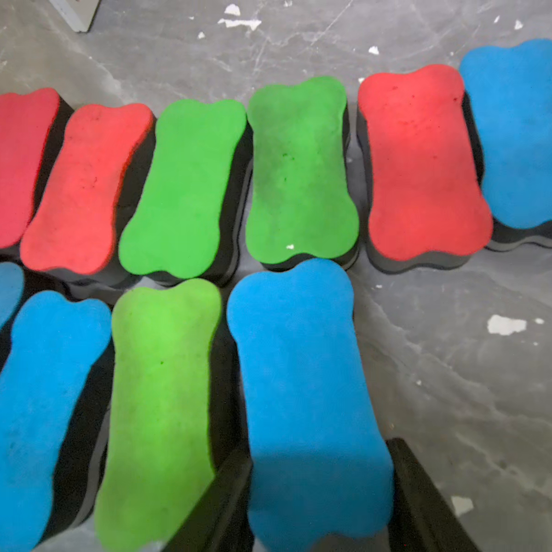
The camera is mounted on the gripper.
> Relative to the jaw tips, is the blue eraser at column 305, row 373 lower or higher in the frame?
higher
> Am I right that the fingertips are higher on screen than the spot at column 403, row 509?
yes
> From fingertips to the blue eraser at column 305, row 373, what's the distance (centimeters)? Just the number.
2.7
